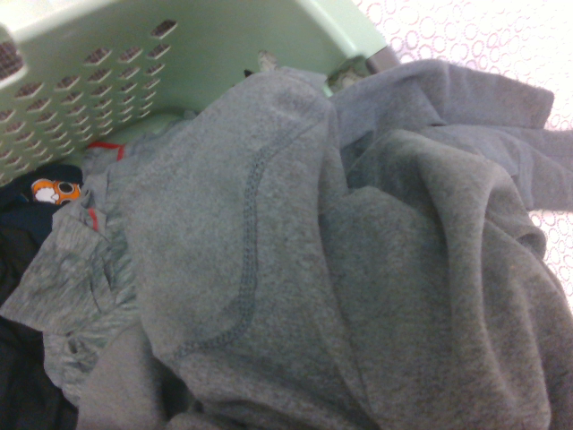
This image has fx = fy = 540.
Say the depth of the spot at pixel column 451, row 53.

22.1 inches

Distance of the spot at pixel column 195, row 45 from the lens?

20.1 inches

Is it the laundry basket @ column 135, row 54 or the spot at pixel column 74, row 187 that's farther from the camera?

the spot at pixel column 74, row 187

Is distance camera to the spot at pixel column 214, row 60 smaller than 28 inches?

yes

Tell me the distance from the camera to the spot at pixel column 5, row 227.

26.6 inches

Distance of the spot at pixel column 124, row 316 from the lens?

26.4 inches

